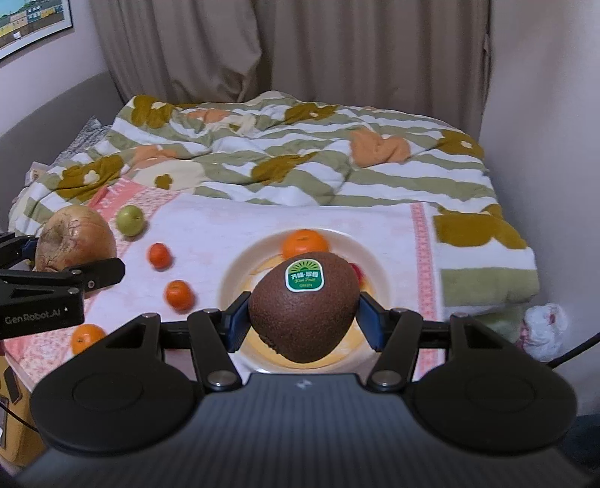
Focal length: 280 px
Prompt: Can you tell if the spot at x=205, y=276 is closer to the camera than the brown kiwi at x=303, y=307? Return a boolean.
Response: False

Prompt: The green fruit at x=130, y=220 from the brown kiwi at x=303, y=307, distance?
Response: Approx. 41.9 centimetres

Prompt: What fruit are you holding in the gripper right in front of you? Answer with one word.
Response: Kiwi

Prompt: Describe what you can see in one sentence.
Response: A black gripper holds a brown fruit with a green sticker over a plate on a cloth-covered bed, with other small fruits scattered nearby and another gripper holding something round on the left.

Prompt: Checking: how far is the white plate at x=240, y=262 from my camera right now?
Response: Approx. 34.5 centimetres

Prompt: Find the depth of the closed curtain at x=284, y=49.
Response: Approx. 120.4 centimetres

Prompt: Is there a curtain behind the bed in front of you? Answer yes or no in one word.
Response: Yes

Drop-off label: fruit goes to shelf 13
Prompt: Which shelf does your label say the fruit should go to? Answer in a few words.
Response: Shelf 13

